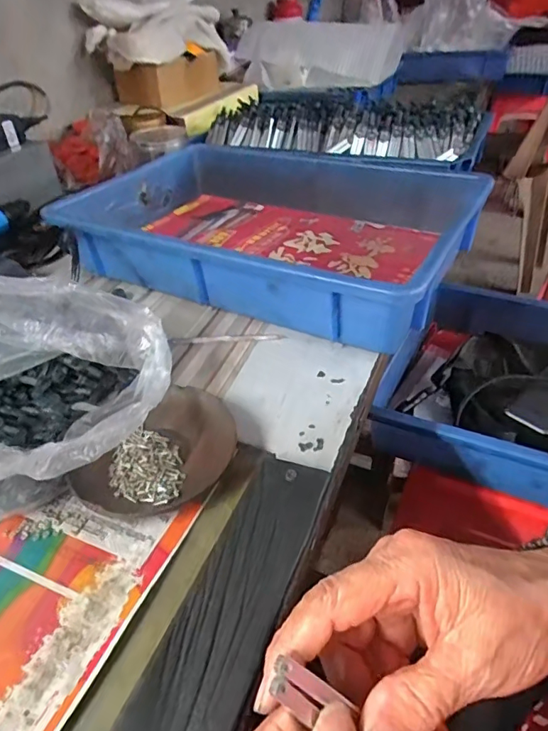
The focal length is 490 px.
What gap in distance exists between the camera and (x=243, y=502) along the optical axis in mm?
308

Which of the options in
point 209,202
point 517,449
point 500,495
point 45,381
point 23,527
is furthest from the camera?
point 209,202

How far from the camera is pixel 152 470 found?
1.081 feet

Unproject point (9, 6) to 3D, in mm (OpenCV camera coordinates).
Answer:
(-373, -507, 690)

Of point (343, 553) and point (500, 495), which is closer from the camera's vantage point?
point (500, 495)

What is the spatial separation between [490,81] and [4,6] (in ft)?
4.737

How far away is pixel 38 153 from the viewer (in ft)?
2.303

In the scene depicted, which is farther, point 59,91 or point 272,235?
point 59,91

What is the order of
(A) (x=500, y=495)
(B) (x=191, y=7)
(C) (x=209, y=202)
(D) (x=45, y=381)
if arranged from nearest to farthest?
(D) (x=45, y=381), (A) (x=500, y=495), (C) (x=209, y=202), (B) (x=191, y=7)

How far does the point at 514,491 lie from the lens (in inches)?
19.69

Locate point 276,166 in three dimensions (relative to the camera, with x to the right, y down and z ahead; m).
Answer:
(0.003, -0.272, 0.668)

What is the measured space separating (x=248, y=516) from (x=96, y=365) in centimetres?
20.2

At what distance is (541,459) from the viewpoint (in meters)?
0.450

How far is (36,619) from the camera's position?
0.268 metres

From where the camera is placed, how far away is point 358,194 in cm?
63.6

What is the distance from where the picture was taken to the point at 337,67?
1.201 m

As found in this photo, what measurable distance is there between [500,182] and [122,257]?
1353 millimetres

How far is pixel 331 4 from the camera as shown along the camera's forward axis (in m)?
1.642

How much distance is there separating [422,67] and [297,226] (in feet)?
3.214

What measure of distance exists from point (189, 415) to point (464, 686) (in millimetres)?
247

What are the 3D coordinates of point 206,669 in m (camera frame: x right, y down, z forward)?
(-0.033, 0.147, 0.237)

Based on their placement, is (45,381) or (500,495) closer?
(45,381)

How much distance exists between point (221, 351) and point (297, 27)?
103.5 cm
